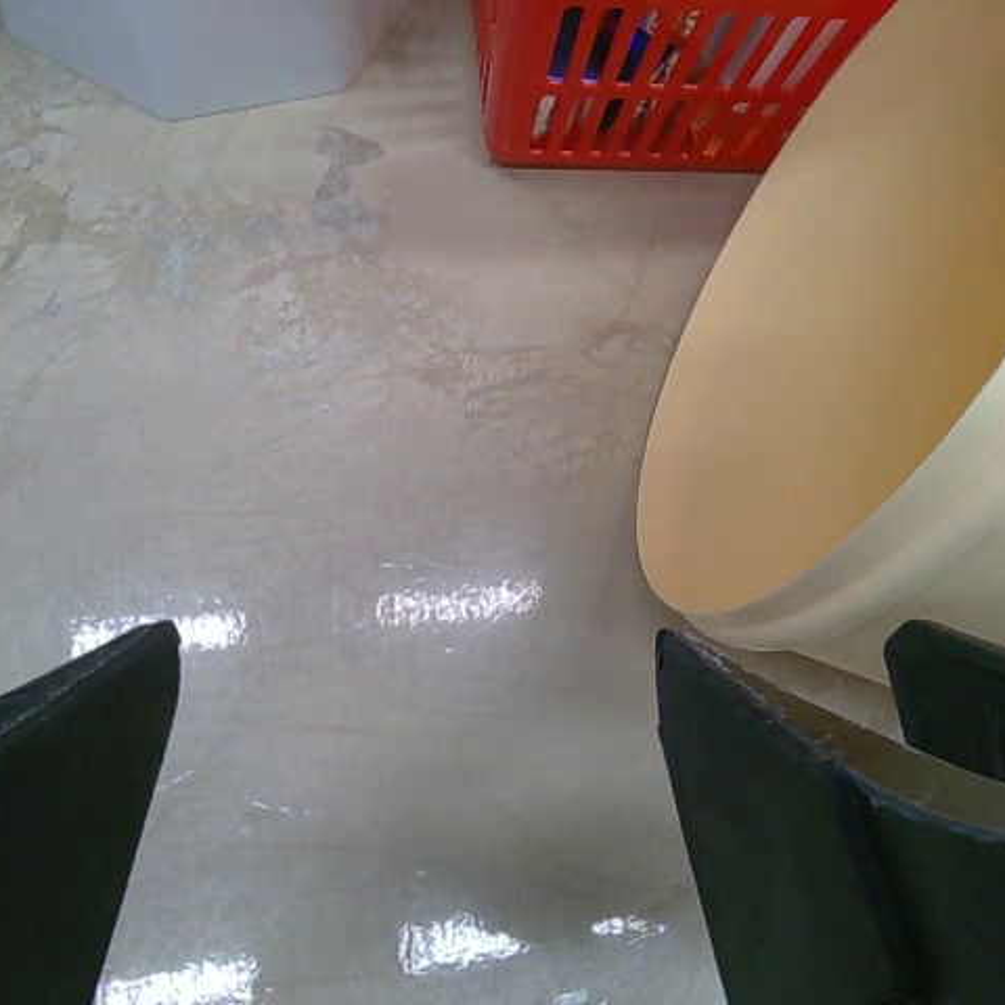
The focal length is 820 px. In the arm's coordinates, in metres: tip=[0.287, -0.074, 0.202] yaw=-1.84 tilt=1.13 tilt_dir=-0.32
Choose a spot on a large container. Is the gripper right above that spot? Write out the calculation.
Large container: at (880, 522)
Spot straight below the gripper: (384, 701)
Offset right in the picture ≈ 0.105 m
Offset up in the picture ≈ 0.030 m
Picture right, in the arm's axes = (cos(yaw), sin(yaw)) = (cos(-1.84), sin(-1.84)) = (-0.266, -0.964)
Picture up, in the arm's axes = (-sin(yaw), cos(yaw)) = (0.964, -0.266)
Move = offset right * picture right + offset up * picture up = 0.105 * (-0.266, -0.964) + 0.030 * (0.964, -0.266) = (0.001, -0.109) m
Target = tip + move = (0.287, -0.074) + (0.001, -0.109) = (0.288, -0.183) m
Length of the move = sqrt(0.001^2 + (-0.109)^2) = 0.109 m
Lined up (within 0.02 m)? 0.109 >= 0.02, so no
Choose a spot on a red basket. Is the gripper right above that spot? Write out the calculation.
Red basket: at (648, 84)
Spot straight below the gripper: (384, 701)
Offset right in the picture ≈ 0.099 m
Offset up in the picture ≈ 0.243 m
Picture right, in the arm's axes = (cos(yaw), sin(yaw)) = (cos(-1.84), sin(-1.84)) = (-0.266, -0.964)
Picture up, in the arm's axes = (-sin(yaw), cos(yaw)) = (0.964, -0.266)
Move = offset right * picture right + offset up * picture up = 0.099 * (-0.266, -0.964) + 0.243 * (0.964, -0.266) = (0.208, -0.160) m
Target = tip + move = (0.287, -0.074) + (0.208, -0.160) = (0.495, -0.234) m
Length of the move = sqrt(0.208^2 + (-0.160)^2) = 0.262 m
Lined up (within 0.02 m)? 0.262 >= 0.02, so no
